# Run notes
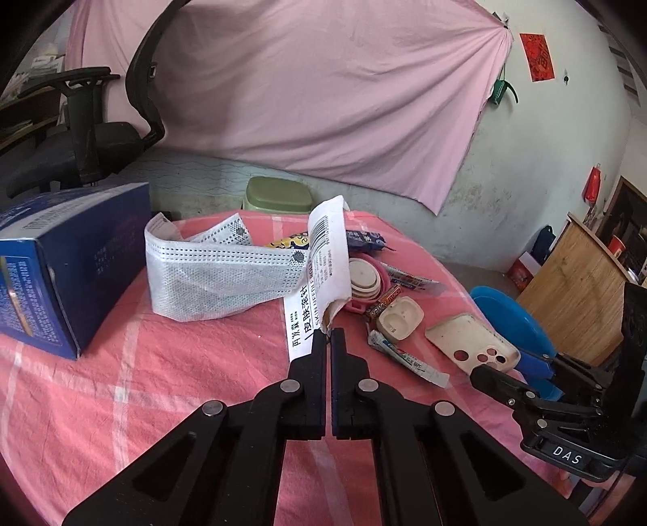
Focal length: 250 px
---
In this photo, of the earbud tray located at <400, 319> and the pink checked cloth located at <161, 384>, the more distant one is the earbud tray.
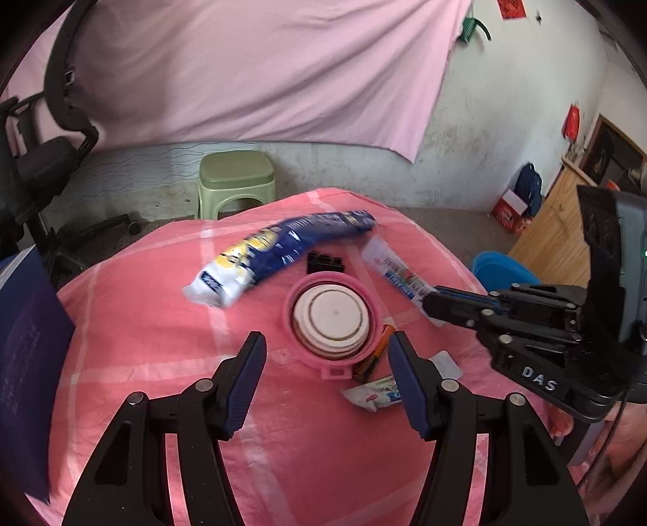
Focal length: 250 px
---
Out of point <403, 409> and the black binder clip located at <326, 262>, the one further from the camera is the black binder clip located at <326, 262>.
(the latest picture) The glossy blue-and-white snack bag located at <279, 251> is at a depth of 6 inches.
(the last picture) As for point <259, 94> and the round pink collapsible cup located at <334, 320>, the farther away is point <259, 94>.
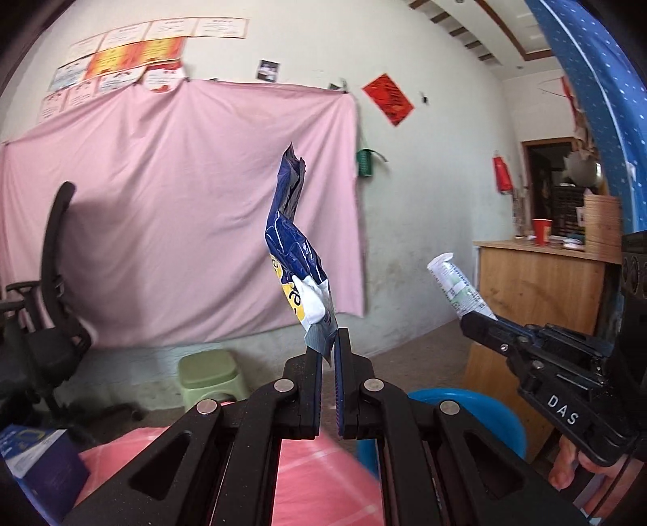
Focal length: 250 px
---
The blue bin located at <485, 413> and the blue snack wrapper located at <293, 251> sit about 17 inches from each other.
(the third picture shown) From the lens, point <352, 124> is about 40 inches away.
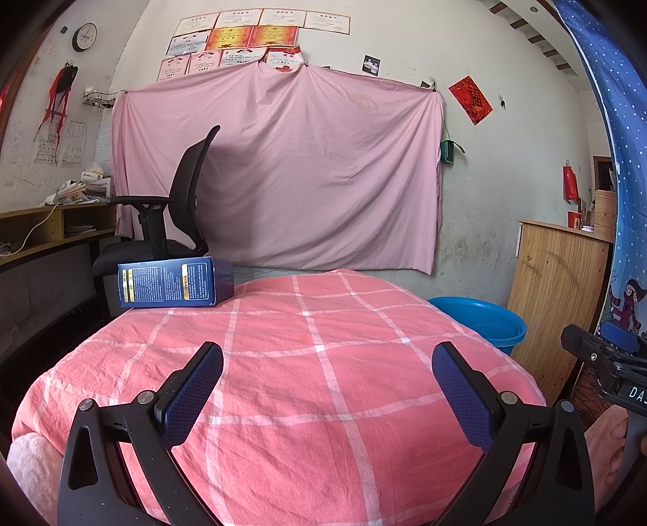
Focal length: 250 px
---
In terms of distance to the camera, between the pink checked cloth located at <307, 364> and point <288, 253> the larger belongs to point <288, 253>.
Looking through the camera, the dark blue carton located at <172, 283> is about 13 inches away.
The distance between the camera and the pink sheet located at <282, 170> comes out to 44 inches.
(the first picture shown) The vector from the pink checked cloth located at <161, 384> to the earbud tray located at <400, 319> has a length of 7 inches.
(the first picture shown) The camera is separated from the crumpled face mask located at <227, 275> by 5 inches.
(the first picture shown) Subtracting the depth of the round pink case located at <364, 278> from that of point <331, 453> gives -4 inches.
